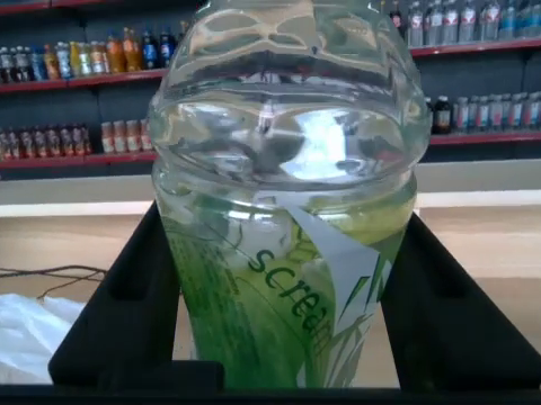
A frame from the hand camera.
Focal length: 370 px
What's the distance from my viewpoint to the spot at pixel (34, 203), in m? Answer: approximately 0.52 m
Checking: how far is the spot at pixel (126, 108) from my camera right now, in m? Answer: approximately 2.13 m
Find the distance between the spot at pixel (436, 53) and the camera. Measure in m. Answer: approximately 1.97 m
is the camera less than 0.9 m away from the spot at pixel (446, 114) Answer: no
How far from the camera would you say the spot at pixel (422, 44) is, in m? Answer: approximately 2.04 m
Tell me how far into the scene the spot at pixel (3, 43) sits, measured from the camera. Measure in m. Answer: approximately 1.89 m
